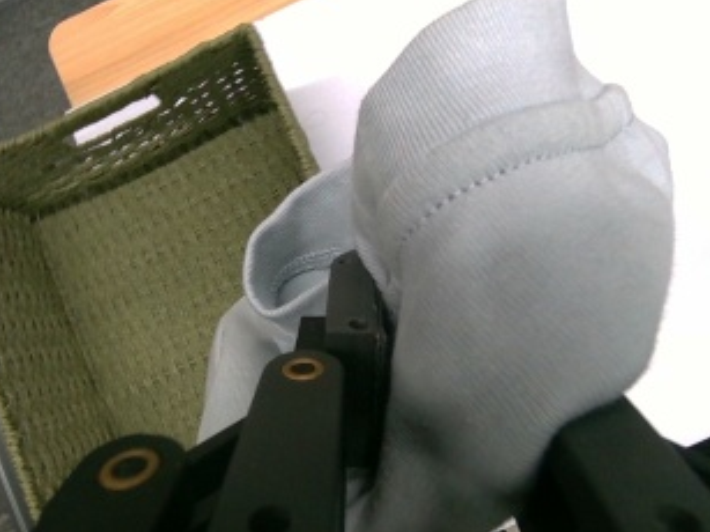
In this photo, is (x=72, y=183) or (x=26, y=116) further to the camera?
(x=26, y=116)

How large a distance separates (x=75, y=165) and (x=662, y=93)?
50.0 cm

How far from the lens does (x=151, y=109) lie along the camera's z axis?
0.387 metres

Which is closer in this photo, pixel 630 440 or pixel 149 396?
pixel 630 440

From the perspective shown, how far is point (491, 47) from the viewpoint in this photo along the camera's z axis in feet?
0.238

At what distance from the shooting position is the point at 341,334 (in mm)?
85

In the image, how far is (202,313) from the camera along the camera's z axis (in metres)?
0.434

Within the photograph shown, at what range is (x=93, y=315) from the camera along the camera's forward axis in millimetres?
438

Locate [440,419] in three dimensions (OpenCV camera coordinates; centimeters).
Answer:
(1.2, 2.2, 7.2)

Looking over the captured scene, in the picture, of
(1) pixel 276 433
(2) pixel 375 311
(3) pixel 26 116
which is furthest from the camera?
(3) pixel 26 116

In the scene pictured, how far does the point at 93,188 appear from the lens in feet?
1.442

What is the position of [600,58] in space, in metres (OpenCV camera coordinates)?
(0.215, -0.182, 0.439)

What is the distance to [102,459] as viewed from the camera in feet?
0.199

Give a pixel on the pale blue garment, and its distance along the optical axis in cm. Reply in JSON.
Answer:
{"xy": [505, 271], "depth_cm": 6.6}

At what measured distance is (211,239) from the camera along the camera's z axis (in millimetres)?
437

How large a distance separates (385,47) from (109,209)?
11.23 inches

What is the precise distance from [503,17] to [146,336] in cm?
42.6

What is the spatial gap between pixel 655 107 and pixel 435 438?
0.469m
